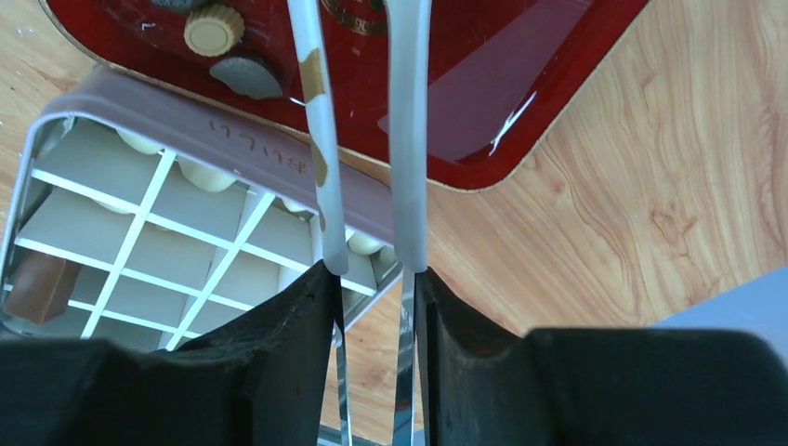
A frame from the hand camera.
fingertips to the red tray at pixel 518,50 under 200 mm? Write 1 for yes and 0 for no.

1

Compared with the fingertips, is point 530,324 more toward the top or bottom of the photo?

bottom

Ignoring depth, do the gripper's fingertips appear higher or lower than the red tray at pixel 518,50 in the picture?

lower

